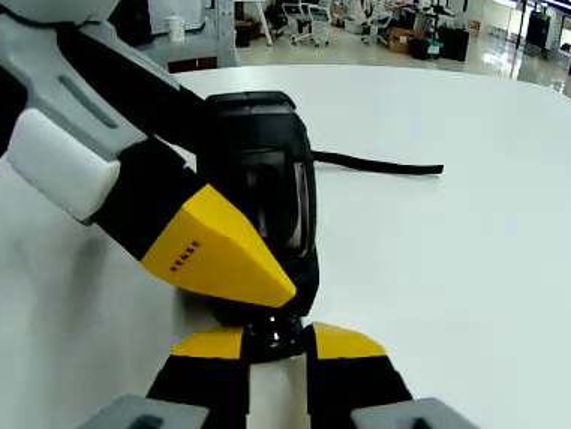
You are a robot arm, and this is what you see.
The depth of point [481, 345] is 0.127 m.
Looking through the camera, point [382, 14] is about 4.021 m away.
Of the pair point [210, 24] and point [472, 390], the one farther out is point [210, 24].
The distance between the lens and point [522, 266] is 0.163 m.
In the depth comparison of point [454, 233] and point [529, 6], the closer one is point [454, 233].
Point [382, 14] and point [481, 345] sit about 5.188 m from each other.
